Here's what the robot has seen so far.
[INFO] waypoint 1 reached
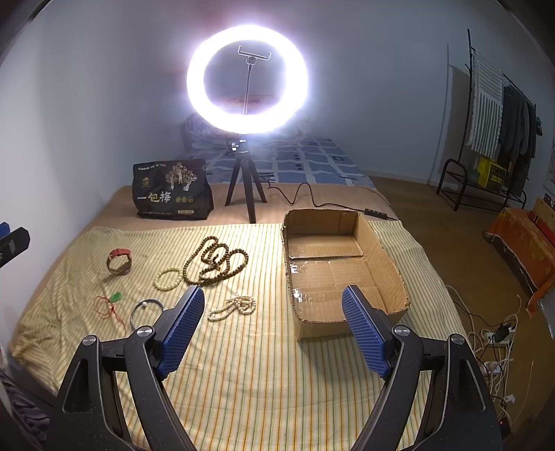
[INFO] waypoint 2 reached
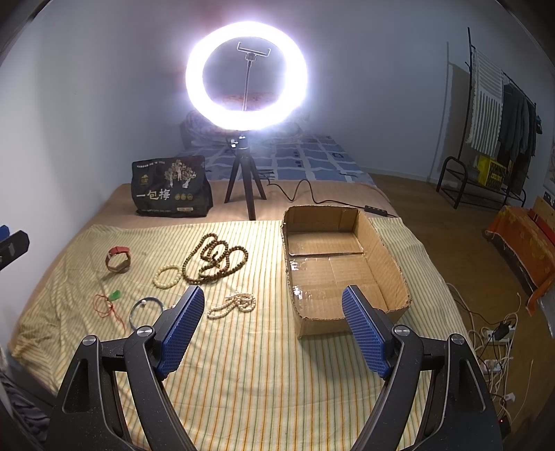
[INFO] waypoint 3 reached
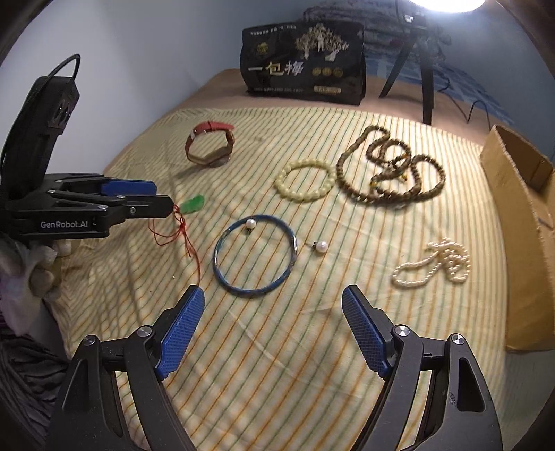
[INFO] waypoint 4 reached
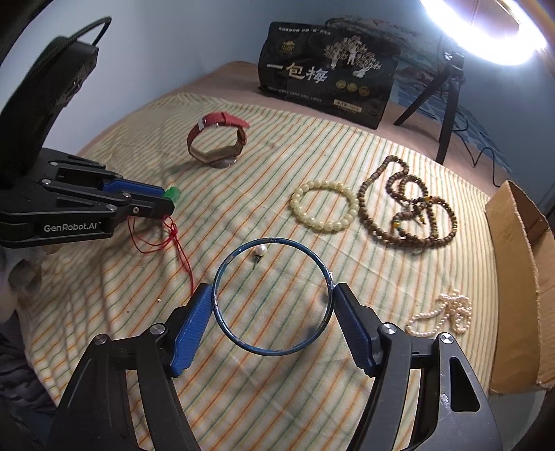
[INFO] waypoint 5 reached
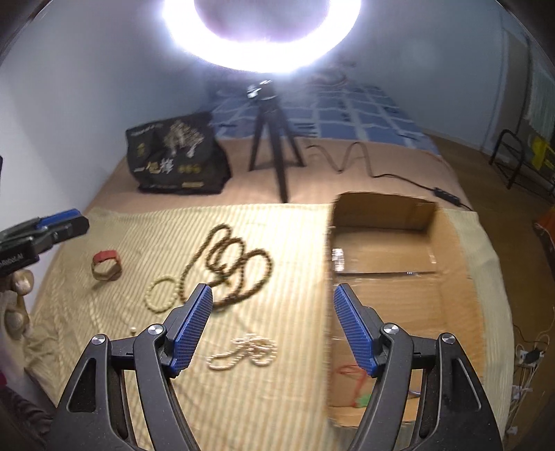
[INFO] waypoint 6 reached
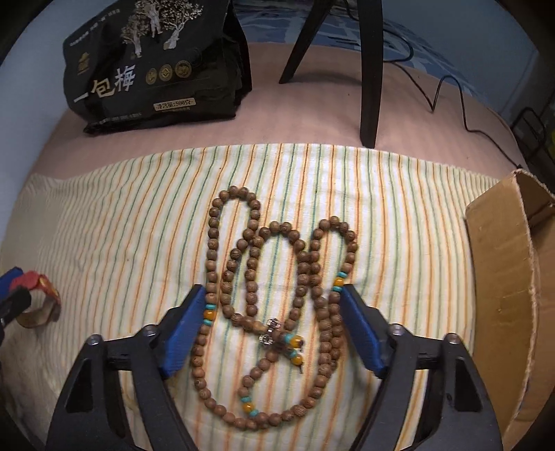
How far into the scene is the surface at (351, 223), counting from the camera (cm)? 12.1 centimeters
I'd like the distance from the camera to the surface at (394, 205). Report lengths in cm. 12.5 centimeters
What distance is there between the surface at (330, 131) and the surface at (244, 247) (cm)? 11.9 centimeters
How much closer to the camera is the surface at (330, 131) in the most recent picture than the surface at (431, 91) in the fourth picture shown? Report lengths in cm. 6.7 centimeters
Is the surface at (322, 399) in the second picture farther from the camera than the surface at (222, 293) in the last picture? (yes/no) yes
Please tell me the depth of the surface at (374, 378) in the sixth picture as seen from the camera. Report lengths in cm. 8.5 centimeters
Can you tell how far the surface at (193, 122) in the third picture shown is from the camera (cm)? 33.1 centimeters
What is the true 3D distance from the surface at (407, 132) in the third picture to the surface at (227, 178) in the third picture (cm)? 24.5 centimeters
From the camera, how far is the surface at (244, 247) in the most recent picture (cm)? 11.7 centimeters
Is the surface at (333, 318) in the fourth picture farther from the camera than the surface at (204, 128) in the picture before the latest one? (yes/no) no
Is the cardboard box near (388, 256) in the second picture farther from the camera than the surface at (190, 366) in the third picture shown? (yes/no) yes
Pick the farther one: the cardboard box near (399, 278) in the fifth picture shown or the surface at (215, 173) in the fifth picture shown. the surface at (215, 173) in the fifth picture shown
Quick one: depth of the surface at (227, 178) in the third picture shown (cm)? 22.7 centimeters
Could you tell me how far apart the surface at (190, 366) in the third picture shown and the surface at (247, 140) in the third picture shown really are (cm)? 26.1 centimeters
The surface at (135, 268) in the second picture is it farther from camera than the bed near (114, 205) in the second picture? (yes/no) no
